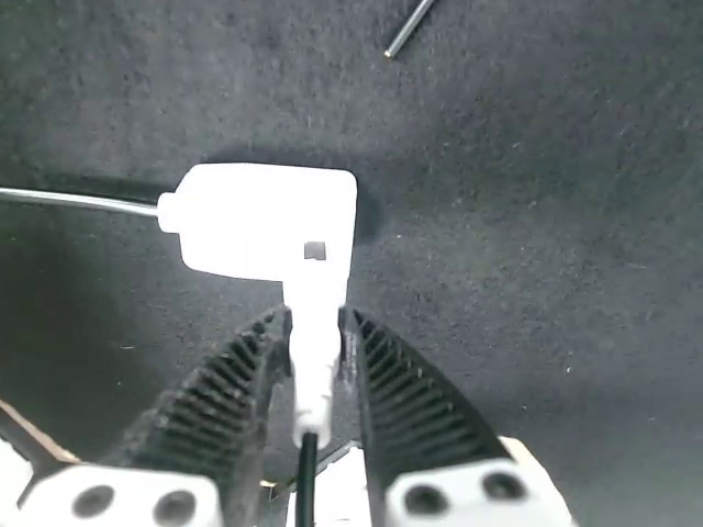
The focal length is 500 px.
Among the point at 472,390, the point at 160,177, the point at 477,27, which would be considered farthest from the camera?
the point at 472,390

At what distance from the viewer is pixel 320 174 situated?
143mm

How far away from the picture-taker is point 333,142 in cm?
14.2

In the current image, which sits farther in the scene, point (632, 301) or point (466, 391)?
point (466, 391)

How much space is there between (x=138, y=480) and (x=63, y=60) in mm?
112

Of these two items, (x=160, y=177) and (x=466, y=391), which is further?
(x=466, y=391)

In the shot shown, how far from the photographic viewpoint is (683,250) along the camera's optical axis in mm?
158

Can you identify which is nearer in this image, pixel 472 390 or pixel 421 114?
pixel 421 114

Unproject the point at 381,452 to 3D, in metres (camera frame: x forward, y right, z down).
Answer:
(0.087, 0.006, 0.034)

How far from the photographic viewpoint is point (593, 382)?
0.190m

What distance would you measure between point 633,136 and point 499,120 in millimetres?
38

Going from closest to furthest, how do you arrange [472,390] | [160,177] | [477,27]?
[477,27]
[160,177]
[472,390]

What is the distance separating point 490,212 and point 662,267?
6.1 centimetres

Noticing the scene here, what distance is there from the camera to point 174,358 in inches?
7.57

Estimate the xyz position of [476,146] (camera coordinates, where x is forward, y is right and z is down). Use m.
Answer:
(0.142, 0.037, -0.031)

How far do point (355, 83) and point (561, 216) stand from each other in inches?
2.93

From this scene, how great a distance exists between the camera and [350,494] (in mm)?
205

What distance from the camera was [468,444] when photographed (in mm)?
87

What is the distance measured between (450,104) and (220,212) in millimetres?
70

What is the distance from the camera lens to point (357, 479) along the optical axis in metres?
0.204

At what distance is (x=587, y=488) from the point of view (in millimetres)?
226

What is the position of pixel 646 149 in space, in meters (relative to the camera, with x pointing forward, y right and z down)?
(0.140, 0.084, -0.030)

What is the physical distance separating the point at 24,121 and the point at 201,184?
54mm
